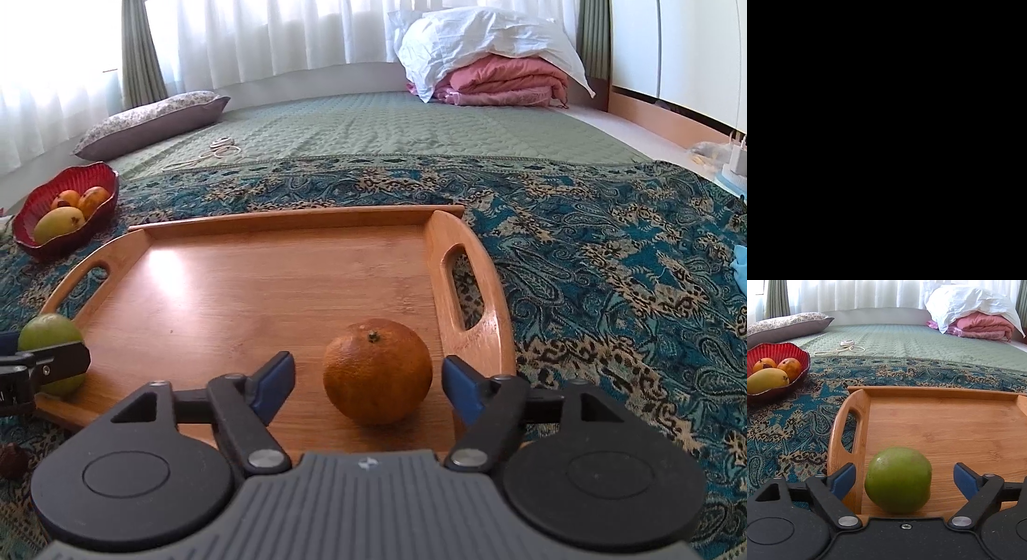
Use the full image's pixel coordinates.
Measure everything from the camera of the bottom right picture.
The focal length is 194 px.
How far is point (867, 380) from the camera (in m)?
0.408
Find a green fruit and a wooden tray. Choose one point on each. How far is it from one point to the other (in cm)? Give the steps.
Green fruit: pixel (898, 480), depth ≈ 13.6 cm
Wooden tray: pixel (948, 421), depth ≈ 29.2 cm
Gap across the image ≈ 8.2 cm
Depth gap = 29.2 - 13.6 = 15.6 cm
Total distance = √(gap across the image² + depth gap²) = √(8.2² + 15.6²) = 17.6 cm
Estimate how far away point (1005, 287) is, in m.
1.298
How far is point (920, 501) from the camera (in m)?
0.143
